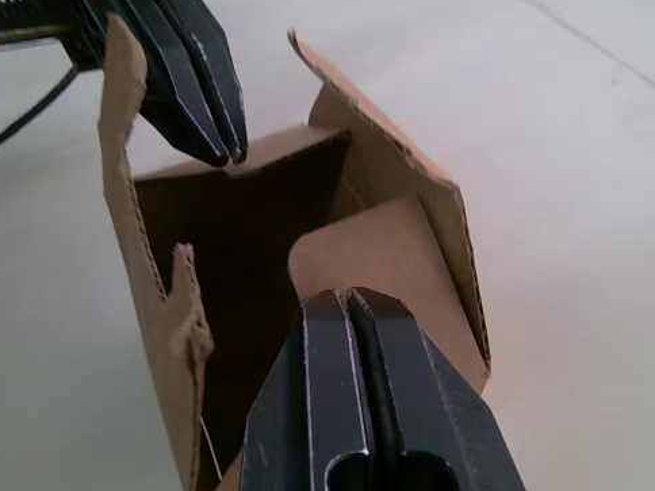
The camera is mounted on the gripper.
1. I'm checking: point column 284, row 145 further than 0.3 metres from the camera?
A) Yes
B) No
B)
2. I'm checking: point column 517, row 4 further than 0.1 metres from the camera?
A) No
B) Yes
B)
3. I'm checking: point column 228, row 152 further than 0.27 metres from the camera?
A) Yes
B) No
B)
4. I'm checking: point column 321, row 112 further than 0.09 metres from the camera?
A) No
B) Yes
B)
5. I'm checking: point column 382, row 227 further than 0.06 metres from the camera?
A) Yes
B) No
A)
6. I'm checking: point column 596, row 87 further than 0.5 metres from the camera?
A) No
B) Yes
A)
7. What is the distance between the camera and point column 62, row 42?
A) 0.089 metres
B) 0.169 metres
B)
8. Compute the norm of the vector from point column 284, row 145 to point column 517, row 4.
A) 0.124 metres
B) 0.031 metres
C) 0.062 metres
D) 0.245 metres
D)
